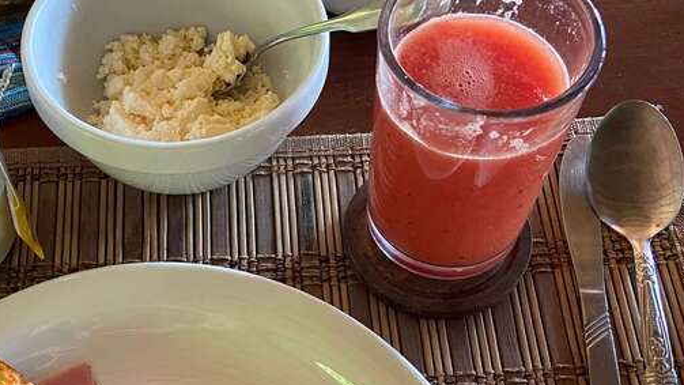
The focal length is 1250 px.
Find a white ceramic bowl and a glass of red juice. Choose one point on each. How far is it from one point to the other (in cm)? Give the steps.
White ceramic bowl: at (159, 6), depth ≈ 53.0 cm
Glass of red juice: at (472, 108), depth ≈ 42.3 cm
Gap in the image plane ≈ 12.2 cm
Depth gap = 53.0 − 42.3 = 10.7 cm
Straight-line distance = √(gap in the image plane² + depth gap²) = √(12.2² + 10.7²) = 16.2 cm
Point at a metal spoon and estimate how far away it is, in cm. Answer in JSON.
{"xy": [641, 216], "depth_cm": 49.7}
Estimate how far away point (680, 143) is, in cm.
51.2
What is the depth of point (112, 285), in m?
0.477
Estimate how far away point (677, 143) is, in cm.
50.3
